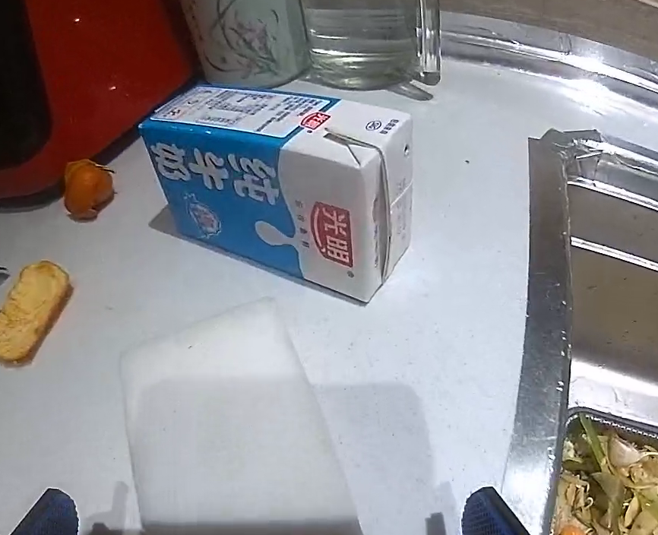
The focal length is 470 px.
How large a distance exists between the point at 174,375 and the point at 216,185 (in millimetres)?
77

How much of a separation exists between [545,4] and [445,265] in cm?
26.5

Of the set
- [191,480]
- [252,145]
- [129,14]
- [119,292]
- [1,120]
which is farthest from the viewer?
[129,14]

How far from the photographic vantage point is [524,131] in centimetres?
27.0

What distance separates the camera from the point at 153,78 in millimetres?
306

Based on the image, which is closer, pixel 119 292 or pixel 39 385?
pixel 39 385

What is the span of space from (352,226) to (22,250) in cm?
20.8

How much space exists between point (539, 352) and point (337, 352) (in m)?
0.077

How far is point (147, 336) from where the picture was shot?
0.600ft

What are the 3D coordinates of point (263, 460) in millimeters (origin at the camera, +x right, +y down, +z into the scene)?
(-18, 53, 122)

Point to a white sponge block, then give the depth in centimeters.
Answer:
(240,462), 12.2 centimeters

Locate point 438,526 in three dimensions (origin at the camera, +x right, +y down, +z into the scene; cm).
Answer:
(3.5, 7.5, 12.3)

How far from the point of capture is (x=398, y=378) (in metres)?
0.160

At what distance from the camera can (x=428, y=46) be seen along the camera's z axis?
0.930ft

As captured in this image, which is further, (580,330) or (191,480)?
(580,330)

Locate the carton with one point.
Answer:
(286, 188)

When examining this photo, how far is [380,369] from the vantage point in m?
0.163

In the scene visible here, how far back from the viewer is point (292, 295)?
0.624 ft

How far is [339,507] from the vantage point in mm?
112
